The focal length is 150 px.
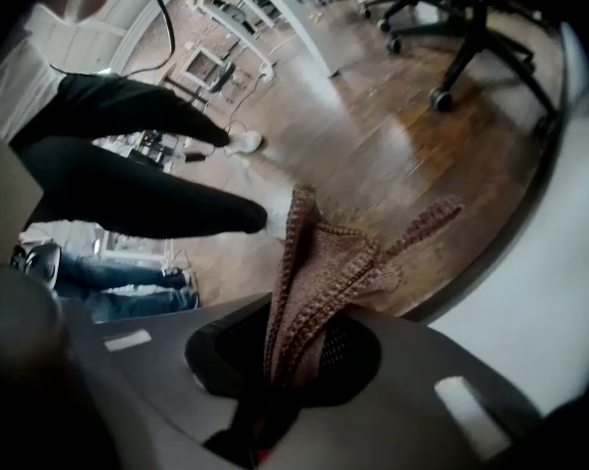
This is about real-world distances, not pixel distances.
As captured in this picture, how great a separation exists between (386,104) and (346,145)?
179mm

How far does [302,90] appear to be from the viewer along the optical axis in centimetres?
48.2

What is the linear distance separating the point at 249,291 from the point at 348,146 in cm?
59.5

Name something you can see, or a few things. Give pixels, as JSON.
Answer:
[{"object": "brown knitted cloth", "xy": [325, 267]}]

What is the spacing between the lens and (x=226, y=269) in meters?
0.640

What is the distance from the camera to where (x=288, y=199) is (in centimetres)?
47.3

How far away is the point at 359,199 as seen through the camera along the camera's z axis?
347 millimetres

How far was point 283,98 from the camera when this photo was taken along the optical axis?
1.797 ft

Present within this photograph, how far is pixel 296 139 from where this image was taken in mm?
476

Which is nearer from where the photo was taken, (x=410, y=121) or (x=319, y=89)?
(x=410, y=121)

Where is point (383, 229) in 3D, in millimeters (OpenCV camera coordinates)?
(200, -12, 311)

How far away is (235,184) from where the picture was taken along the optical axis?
66.5 cm

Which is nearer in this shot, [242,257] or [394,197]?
[394,197]

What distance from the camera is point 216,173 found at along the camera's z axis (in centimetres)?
81.1

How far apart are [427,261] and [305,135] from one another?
1.658ft

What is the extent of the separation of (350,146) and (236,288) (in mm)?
658

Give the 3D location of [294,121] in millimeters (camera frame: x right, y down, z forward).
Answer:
(0, -438, 492)

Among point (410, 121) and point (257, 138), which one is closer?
point (410, 121)
